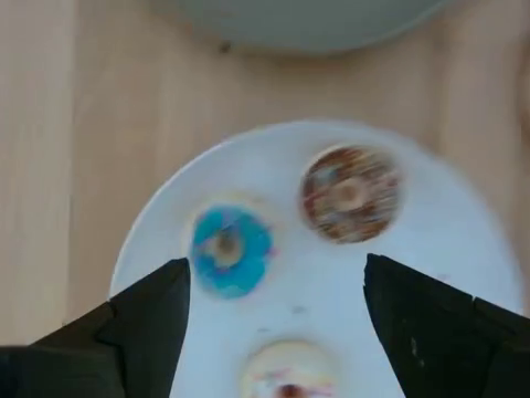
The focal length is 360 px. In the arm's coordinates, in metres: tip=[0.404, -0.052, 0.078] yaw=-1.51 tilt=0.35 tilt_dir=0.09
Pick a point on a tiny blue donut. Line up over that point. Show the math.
Tiny blue donut: at (232, 250)
Spot straight below the gripper: (264, 241)
Error right in the image ≈ -0.015 m
Error up in the image ≈ -0.004 m
Image right, in the arm's axes = (cos(yaw), sin(yaw)) = (cos(-1.51), sin(-1.51)) = (0.061, -0.998)
Image up, in the arm's axes = (-sin(yaw), cos(yaw)) = (0.998, 0.061)
Move = error right × image right + error up × image up = -0.015 × (0.061, -0.998) + (-0.004) × (0.998, 0.061) = (-0.005, 0.015) m
Goal = tip + move = (0.404, -0.052) + (-0.005, 0.015) = (0.399, -0.037) m
Length of the move = √((-0.005)² + 0.015²) = 0.016 m
Lined up to begin with (within 0.02 m)? 0.016 < 0.02, so yes
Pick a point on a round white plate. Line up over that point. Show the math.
Round white plate: at (443, 238)
Spot straight below the gripper: (264, 241)
Error right in the image ≈ 0.091 m
Error up in the image ≈ 0.000 m
Image right, in the arm's axes = (cos(yaw), sin(yaw)) = (cos(-1.51), sin(-1.51)) = (0.061, -0.998)
Image up, in the arm's axes = (-sin(yaw), cos(yaw)) = (0.998, 0.061)
Move = error right × image right + error up × image up = 0.091 × (0.061, -0.998) + 0.000 × (0.998, 0.061) = (0.006, -0.091) m
Goal = tip + move = (0.404, -0.052) + (0.006, -0.091) = (0.410, -0.143) m
Length of the move = √(0.006² + (-0.091)²) = 0.091 m
Lined up to begin with (within 0.02 m)? 0.091 ≥ 0.02, so no
